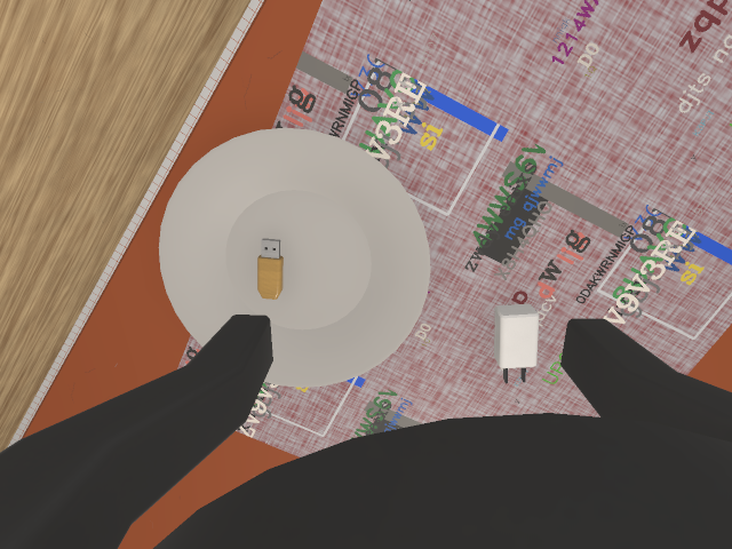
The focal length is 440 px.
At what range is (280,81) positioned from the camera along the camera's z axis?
26.7cm

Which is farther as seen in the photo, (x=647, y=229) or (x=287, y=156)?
(x=647, y=229)

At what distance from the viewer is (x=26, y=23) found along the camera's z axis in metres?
0.437

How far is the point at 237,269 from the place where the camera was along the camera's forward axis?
0.998 ft

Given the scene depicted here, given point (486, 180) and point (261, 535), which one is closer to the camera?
point (261, 535)

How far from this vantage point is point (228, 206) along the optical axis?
0.286m

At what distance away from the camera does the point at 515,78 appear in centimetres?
26.2

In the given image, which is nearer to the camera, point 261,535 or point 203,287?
point 261,535

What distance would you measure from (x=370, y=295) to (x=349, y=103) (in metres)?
0.126

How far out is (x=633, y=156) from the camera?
0.900 feet

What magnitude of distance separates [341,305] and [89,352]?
200 millimetres

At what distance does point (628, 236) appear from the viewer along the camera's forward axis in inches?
11.47

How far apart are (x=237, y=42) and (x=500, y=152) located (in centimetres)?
80.6

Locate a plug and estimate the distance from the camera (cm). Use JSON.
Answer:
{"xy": [516, 337], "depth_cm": 29.7}

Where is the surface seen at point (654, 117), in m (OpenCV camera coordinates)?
(0.176, -0.096, 0.267)

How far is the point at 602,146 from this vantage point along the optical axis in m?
0.273

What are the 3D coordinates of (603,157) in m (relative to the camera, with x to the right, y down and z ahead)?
(0.150, -0.074, 0.275)

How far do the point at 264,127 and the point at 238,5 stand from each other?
71.2cm

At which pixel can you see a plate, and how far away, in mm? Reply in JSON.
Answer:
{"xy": [325, 252], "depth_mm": 298}
